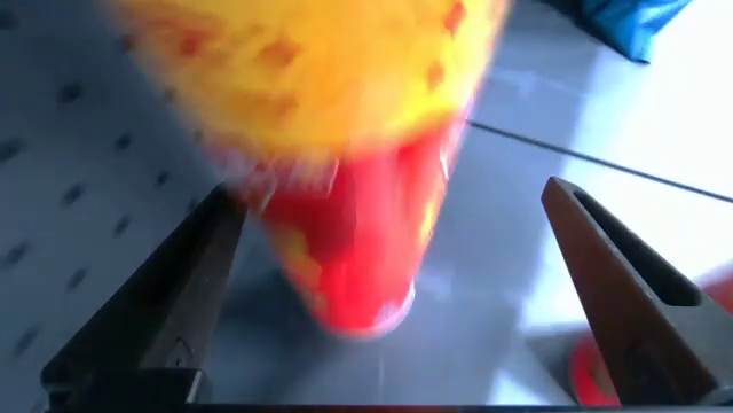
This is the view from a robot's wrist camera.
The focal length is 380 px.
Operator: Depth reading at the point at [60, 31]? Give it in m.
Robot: The depth is 0.110 m.
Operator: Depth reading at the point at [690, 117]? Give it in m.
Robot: The depth is 0.269 m.
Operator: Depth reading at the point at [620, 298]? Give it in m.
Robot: The depth is 0.084 m.
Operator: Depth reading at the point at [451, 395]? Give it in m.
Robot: The depth is 0.189 m.
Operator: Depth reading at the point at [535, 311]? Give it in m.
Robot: The depth is 0.207 m.
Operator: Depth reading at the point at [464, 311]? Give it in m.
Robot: The depth is 0.209 m.
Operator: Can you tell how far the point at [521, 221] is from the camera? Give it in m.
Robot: Approximately 0.235 m.
